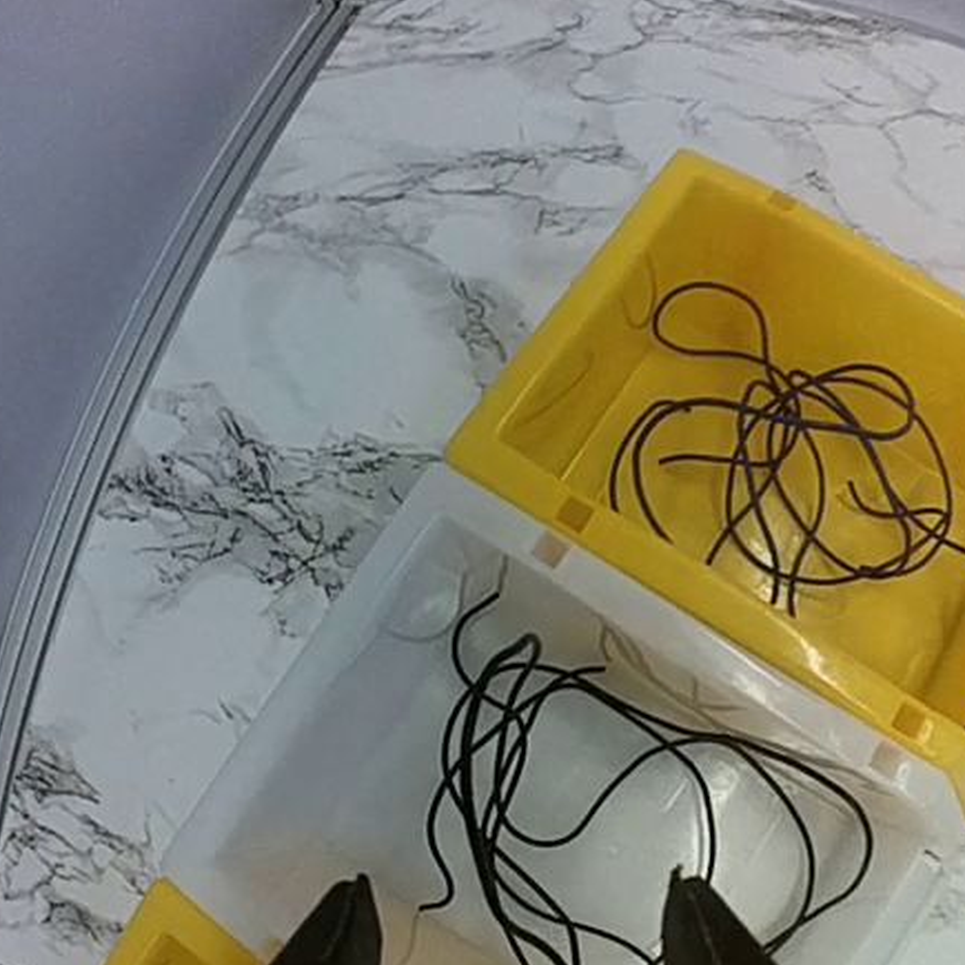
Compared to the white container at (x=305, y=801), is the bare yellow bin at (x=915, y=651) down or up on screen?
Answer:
up
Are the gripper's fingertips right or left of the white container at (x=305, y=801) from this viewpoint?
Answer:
right
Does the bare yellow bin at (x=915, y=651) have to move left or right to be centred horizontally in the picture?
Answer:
left
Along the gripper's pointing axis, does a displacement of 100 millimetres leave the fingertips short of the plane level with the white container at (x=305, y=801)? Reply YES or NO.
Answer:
NO
